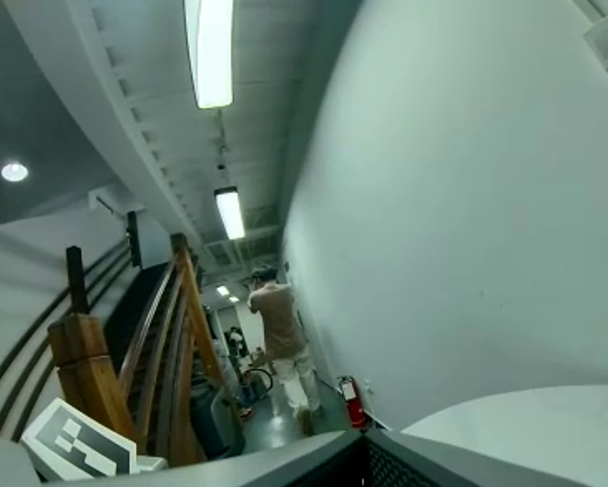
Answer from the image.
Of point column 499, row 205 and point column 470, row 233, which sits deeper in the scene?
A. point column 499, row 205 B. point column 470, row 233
B.

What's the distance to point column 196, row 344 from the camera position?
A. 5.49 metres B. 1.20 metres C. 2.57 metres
C.

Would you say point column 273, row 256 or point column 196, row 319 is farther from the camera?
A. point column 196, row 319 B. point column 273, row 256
B.

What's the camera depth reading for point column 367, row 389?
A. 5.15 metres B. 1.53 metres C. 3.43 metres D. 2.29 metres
B.

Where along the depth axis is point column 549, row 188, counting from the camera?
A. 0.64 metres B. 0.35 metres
B.

